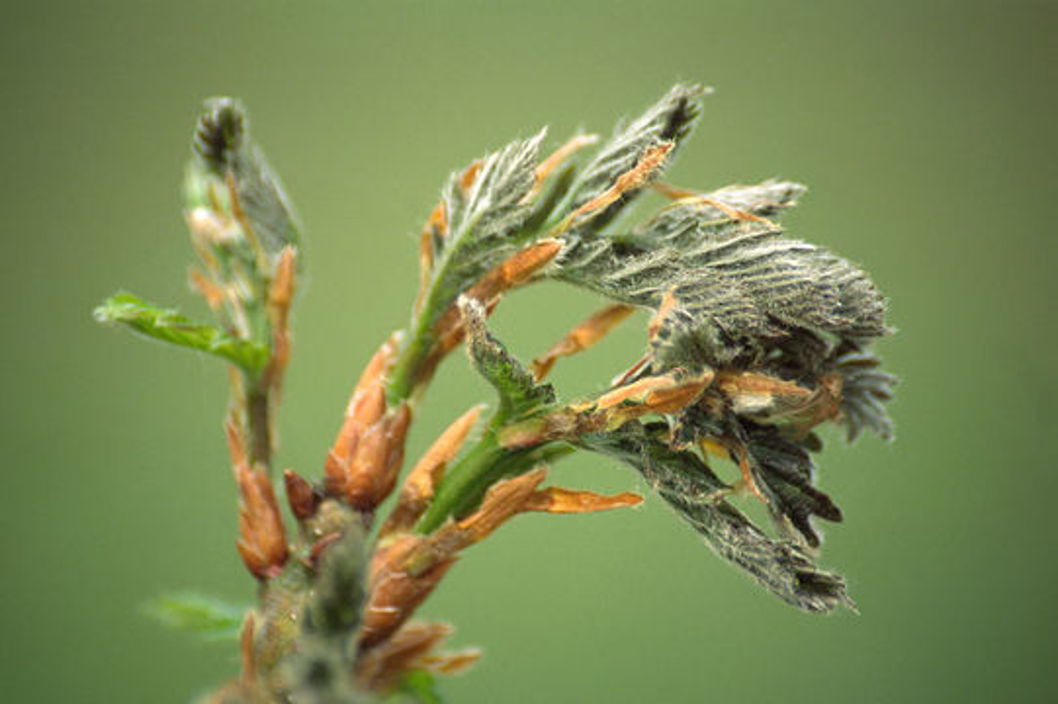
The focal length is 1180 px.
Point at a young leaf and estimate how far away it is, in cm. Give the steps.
Pixel: (728, 280)
Endpoints: (560, 261), (881, 300)
Size in the image = √((881 − 560)² + (300 − 261)²) = 323 px
Real size ≈ 2.3 cm
Depth = focal length × real size / size in the image = 1180 × 2.3 / 323 = 8.4 cm
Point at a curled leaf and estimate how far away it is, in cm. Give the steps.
Pixel: (722, 519)
Endpoints: (607, 433), (853, 607)
Size in the image = √((853 − 607)² + (607 − 433)²) = 301 px
Real size ≈ 2.1 cm
Depth = focal length × real size / size in the image = 1180 × 2.1 / 301 = 8.2 cm
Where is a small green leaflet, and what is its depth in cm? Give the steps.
Pixel: (180, 331)
Endpoints: (100, 306), (266, 360)
Size in the image = √((266 − 100)² + (360 − 306)²) = 175 px
Real size ≈ 1.3 cm
Depth = focal length × real size / size in the image = 1180 × 1.3 / 175 = 8.8 cm
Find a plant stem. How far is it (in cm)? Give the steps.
Pixel: (482, 476)
Endpoints: (415, 527), (564, 442)
Size in the image = √((564 − 415)² + (527 − 442)²) = 172 px
Real size ≈ 1.3 cm
Depth = focal length × real size / size in the image = 1180 × 1.3 / 172 = 8.9 cm
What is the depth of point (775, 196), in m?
0.088
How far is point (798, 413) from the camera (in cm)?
8.4
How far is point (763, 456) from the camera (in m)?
0.085
